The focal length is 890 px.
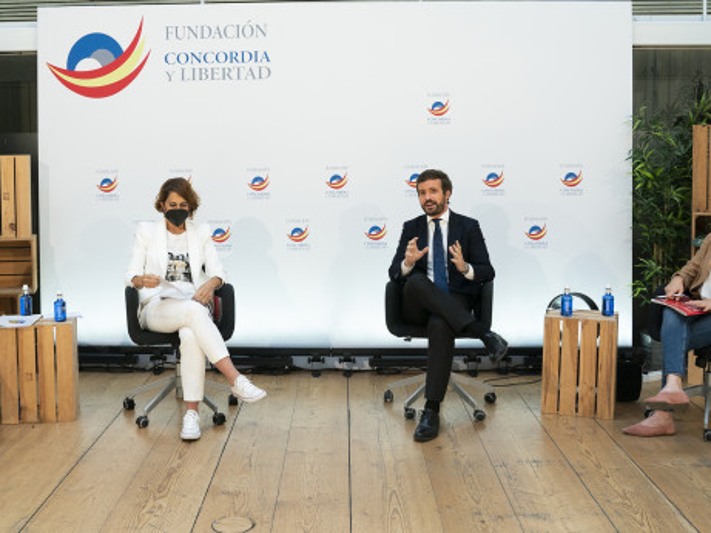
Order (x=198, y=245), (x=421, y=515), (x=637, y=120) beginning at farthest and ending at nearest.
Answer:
(x=637, y=120) → (x=198, y=245) → (x=421, y=515)

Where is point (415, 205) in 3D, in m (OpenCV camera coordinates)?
(0.39, -0.40, 5.84)

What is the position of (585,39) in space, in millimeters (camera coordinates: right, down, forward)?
(1484, -1471, 5816)

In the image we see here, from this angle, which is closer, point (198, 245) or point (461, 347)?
point (198, 245)

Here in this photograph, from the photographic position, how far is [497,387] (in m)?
5.47

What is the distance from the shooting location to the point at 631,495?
3458 mm

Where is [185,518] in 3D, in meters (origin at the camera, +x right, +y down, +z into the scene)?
(-0.61, 0.90, 3.16)

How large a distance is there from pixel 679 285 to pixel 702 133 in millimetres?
1226

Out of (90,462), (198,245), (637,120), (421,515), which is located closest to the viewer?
(421,515)

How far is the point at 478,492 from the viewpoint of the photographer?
3490 mm

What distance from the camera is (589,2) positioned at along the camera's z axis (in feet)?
19.1

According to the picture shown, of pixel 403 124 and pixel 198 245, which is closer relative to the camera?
pixel 198 245

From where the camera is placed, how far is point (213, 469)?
3757mm

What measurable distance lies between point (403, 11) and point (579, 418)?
282 centimetres

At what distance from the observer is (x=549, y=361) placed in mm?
4763

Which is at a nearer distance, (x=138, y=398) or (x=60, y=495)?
(x=60, y=495)

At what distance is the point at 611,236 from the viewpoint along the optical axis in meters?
5.89

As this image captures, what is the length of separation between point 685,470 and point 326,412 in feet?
6.06

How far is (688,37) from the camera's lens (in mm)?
5969

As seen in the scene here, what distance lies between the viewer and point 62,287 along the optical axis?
5.91 metres

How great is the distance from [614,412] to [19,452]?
3.02 metres

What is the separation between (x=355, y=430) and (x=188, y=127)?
251 cm

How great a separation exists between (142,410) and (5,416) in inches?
27.4
